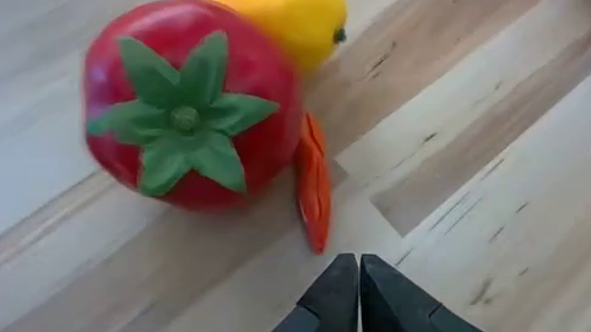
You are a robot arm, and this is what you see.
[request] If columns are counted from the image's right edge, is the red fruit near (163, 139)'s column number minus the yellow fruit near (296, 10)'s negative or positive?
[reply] positive
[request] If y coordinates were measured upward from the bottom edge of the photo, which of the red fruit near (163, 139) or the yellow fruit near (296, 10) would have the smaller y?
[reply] the red fruit
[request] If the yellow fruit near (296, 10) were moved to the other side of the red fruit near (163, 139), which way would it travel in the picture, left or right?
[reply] left
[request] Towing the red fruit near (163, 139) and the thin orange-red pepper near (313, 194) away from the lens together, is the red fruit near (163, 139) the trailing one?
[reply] yes
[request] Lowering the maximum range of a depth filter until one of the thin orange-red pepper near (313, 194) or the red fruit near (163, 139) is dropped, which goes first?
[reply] the thin orange-red pepper
